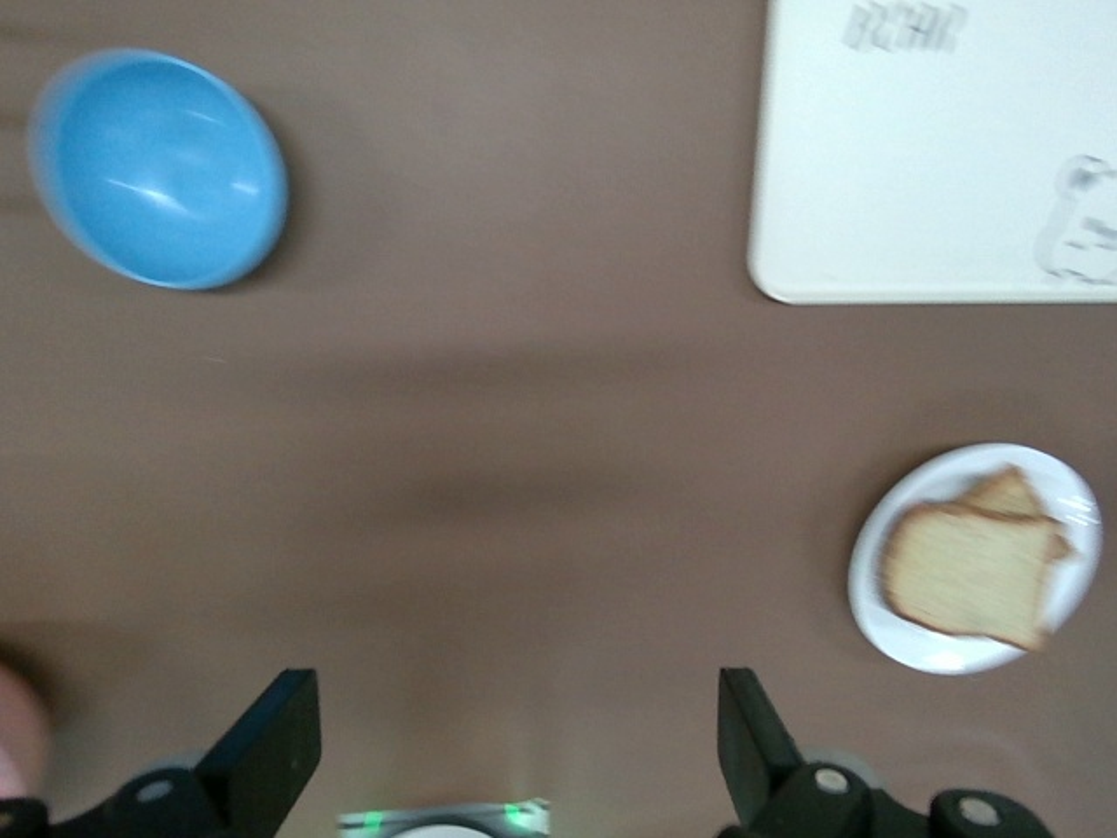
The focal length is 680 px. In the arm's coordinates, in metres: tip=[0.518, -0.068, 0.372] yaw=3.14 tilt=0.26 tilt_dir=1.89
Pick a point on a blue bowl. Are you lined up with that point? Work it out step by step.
Blue bowl: at (157, 166)
Where the gripper would land: (507, 350)
Gap right in the picture: about -0.223 m
Gap up in the picture: about 0.137 m
Picture right, in the arm's axes = (cos(yaw), sin(yaw)) = (cos(3.14), sin(3.14)) = (-1.000, 0.002)
Picture up, in the arm's axes = (-sin(yaw), cos(yaw)) = (-0.002, -1.000)
Move = gap right * picture right + gap up * picture up = -0.223 * (-1.000, 0.002) + 0.137 * (-0.002, -1.000) = (0.223, -0.137) m
New position = tip + move = (0.518, -0.068) + (0.223, -0.137) = (0.741, -0.205) m
Length of the move = sqrt(0.223^2 + (-0.137)^2) = 0.262 m
Lined up (within 0.02 m)? 0.262 >= 0.02, so no
